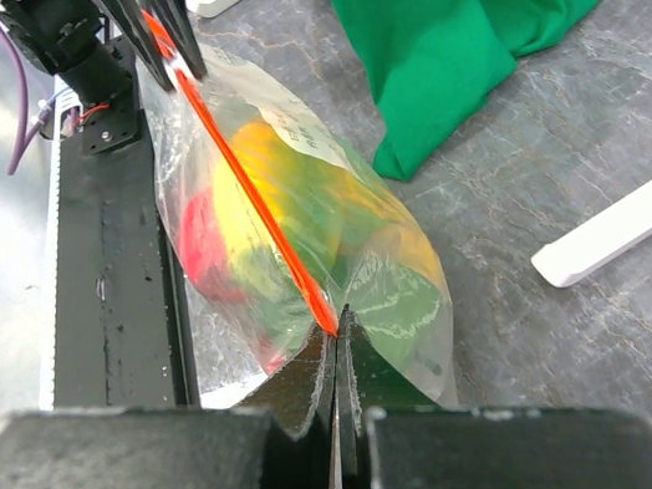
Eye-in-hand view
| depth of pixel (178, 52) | 20 cm |
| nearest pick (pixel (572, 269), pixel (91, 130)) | Pixel (572, 269) |
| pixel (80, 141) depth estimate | 59 cm |
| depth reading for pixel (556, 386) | 32 cm |
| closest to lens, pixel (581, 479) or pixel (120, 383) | Pixel (581, 479) |
